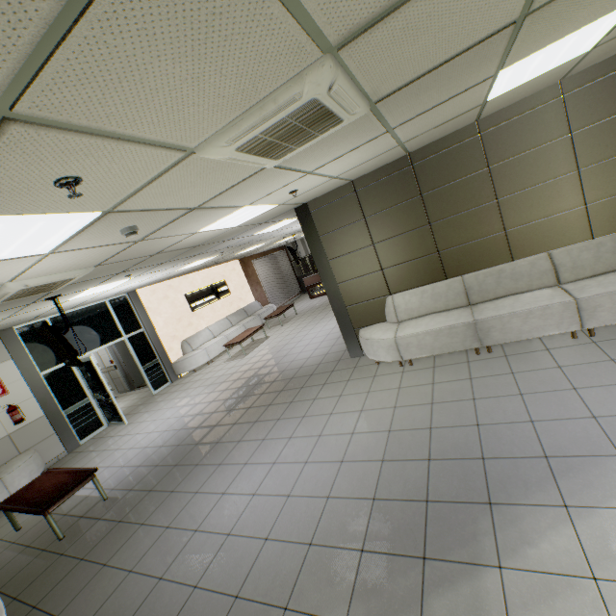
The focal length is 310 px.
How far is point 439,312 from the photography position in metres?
5.40

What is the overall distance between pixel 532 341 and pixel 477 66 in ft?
12.4

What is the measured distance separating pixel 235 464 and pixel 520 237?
5.49m

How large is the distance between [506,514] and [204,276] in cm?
1238

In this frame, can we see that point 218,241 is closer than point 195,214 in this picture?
No

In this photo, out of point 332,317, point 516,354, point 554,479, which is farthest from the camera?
point 332,317

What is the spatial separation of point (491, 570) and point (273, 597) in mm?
1646

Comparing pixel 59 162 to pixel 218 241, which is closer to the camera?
pixel 59 162

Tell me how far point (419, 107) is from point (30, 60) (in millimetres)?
2923

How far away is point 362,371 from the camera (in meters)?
5.77

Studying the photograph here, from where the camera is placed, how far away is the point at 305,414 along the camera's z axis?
16.5 feet

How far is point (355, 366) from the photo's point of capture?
6.09 m

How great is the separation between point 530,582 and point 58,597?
450 centimetres

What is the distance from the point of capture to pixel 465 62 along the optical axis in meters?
2.27

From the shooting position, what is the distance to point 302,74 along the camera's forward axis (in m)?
1.61

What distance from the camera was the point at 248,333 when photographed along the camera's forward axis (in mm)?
10727

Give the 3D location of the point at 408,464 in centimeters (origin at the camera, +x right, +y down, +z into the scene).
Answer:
(105, 164, 323)

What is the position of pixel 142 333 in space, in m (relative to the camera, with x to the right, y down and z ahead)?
(-5.36, 0.83, 10.00)

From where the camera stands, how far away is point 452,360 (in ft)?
16.1

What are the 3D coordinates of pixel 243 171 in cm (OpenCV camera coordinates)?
(-58, -122, 275)

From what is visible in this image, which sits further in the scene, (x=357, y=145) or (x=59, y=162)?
(x=357, y=145)

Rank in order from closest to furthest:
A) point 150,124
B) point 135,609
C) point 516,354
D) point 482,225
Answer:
point 150,124, point 135,609, point 516,354, point 482,225

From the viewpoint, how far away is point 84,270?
411 centimetres
